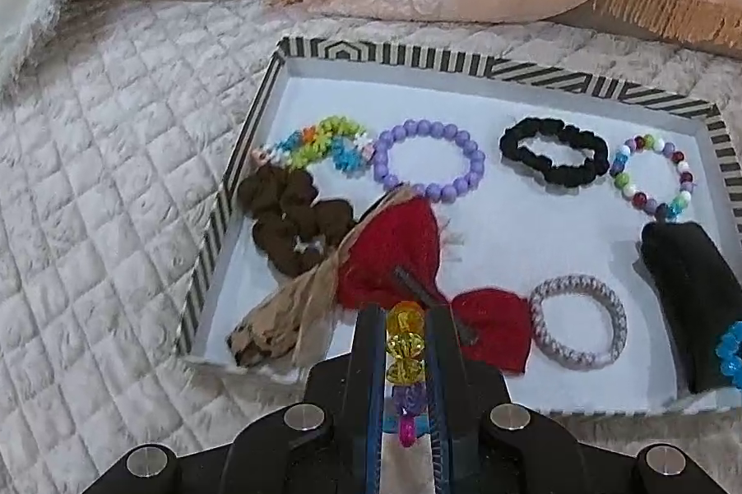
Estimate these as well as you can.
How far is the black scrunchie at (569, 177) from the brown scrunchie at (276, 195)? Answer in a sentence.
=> The direct distance between the black scrunchie at (569, 177) and the brown scrunchie at (276, 195) works out to 18.0cm.
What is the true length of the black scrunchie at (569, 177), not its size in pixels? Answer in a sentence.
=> Lengthwise, the black scrunchie at (569, 177) comes in at around 7.3cm.
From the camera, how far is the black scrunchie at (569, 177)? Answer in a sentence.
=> Looking through the camera, the black scrunchie at (569, 177) is about 31.1cm away.
